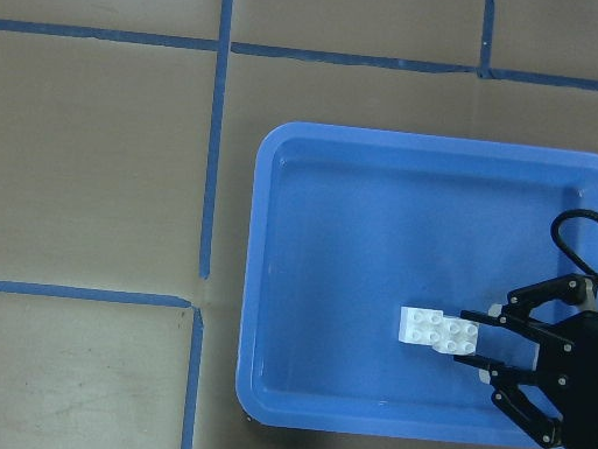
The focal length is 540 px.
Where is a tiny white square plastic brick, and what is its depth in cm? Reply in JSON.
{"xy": [423, 325], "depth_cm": 48.4}
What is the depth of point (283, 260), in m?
0.502
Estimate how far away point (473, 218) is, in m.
0.506
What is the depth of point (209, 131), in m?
0.503
